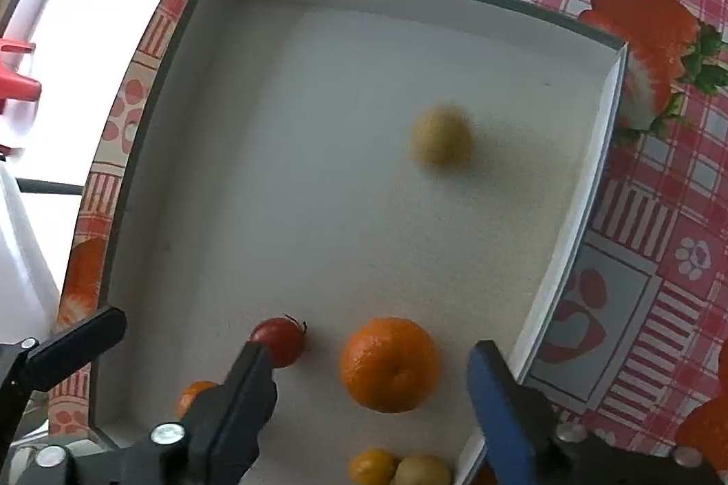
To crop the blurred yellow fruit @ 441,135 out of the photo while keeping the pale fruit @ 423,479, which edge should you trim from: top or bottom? Top
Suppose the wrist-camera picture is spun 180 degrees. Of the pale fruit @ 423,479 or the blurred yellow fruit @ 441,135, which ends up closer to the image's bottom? The blurred yellow fruit
